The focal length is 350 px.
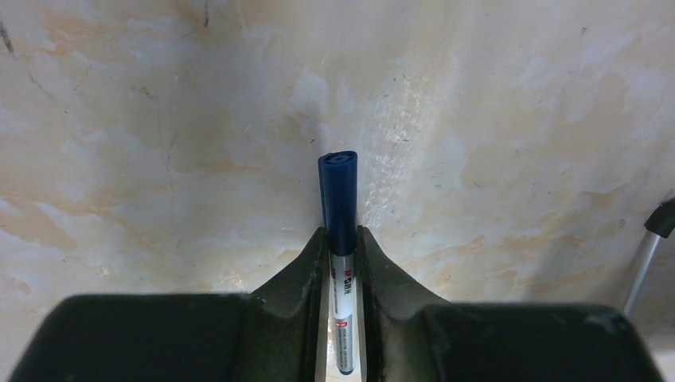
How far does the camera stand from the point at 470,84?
0.435 feet

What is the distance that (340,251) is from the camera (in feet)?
0.420

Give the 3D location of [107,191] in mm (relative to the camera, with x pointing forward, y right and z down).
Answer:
(125, -87, 0)

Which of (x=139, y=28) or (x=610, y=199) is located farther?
(x=610, y=199)

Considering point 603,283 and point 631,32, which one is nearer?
point 631,32

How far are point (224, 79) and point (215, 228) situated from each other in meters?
0.060

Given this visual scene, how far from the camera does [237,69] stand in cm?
11.5

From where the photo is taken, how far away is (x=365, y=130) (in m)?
0.133

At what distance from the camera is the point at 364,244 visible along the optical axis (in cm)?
12.3

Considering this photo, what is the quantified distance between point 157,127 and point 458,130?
4.49 inches

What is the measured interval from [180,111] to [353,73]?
0.062 m

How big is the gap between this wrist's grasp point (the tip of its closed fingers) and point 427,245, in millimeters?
45

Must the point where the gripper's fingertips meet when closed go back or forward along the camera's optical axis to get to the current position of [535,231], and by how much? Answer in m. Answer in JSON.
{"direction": "forward", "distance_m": 0.028}

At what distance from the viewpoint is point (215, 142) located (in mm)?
125

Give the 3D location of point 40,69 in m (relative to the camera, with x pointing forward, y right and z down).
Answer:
(0.104, -0.093, -0.037)

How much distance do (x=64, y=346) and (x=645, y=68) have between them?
0.201 m

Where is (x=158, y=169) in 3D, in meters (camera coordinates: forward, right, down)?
(0.125, -0.068, -0.008)

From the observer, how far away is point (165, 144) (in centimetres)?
12.1

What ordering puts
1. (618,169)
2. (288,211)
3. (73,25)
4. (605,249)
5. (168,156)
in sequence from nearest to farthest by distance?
(73,25), (168,156), (288,211), (618,169), (605,249)

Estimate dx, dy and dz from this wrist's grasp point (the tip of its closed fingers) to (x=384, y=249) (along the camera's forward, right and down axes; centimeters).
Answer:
(1.4, 2.0, 0.8)

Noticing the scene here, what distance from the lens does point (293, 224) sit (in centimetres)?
14.7

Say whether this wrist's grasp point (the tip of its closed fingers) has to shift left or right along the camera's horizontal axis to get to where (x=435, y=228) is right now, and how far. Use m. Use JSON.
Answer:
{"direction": "right", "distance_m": 0.044}

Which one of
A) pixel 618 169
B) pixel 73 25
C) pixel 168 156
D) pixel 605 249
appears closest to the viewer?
pixel 73 25

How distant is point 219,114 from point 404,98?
68 millimetres

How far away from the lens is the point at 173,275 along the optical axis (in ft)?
0.485

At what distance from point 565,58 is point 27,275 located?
0.230 m
